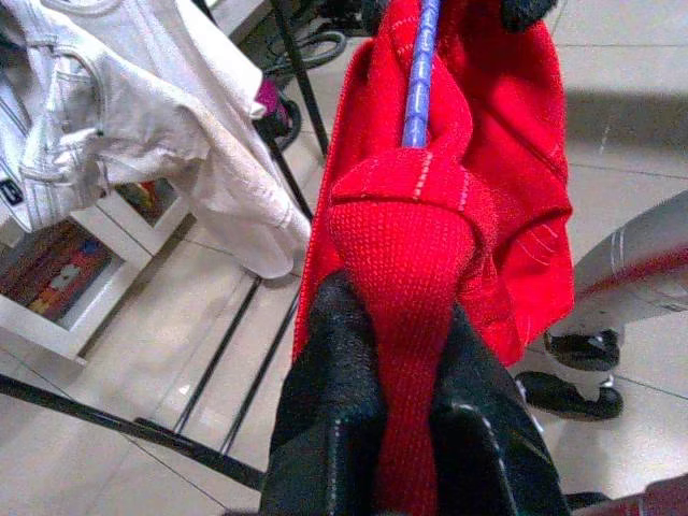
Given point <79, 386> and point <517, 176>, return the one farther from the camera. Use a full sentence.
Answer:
Between point <517, 176> and point <79, 386>, the one that lies farther from the camera is point <79, 386>.
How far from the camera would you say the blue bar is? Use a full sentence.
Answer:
The blue bar appears at a camera distance of 3.8 inches.
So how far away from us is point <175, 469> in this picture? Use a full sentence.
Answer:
Looking through the camera, point <175, 469> is about 35.8 inches away.
